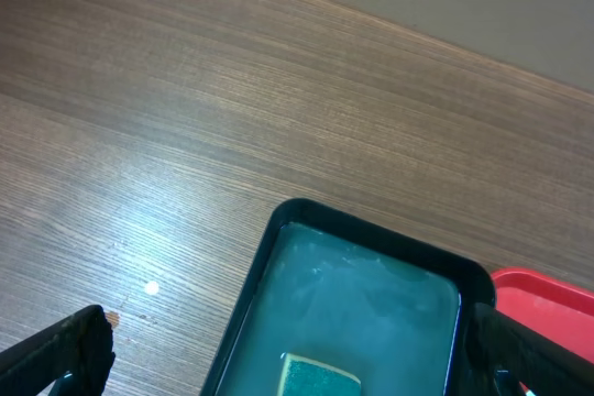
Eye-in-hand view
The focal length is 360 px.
**Question:** Determine how far the end effector tips are from the green sponge. Measure in meters. A rough figure will do. Number only.
**Answer:** 0.18

